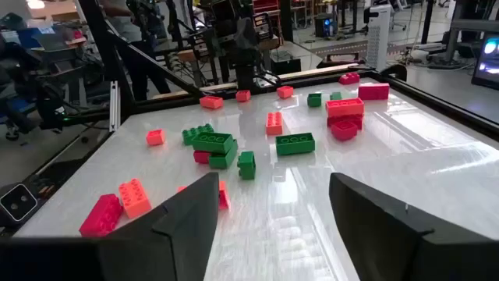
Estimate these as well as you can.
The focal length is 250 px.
**Question:** L/R offset to the green block seen at (295, 144) from the tips? No need to be exact. Say it as you would aloud.
**Answer:** Right by seven centimetres

**Question:** How far must the jaws travel forward to reach the level of the green block seen at (295, 144)? No need to be exact. Say it as you would aloud.
**Answer:** Thirty centimetres

